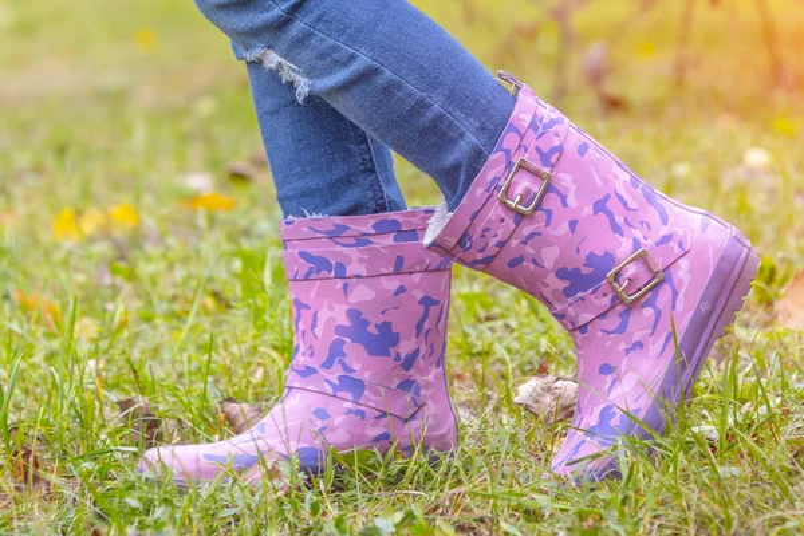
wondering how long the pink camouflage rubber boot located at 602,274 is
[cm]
28.3cm
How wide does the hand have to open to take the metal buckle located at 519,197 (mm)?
30mm
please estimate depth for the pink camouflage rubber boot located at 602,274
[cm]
113.0cm
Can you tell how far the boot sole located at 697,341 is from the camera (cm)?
113.9cm
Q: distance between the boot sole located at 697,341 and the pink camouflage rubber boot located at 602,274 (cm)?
9.0cm
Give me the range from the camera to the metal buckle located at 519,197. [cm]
110.4cm
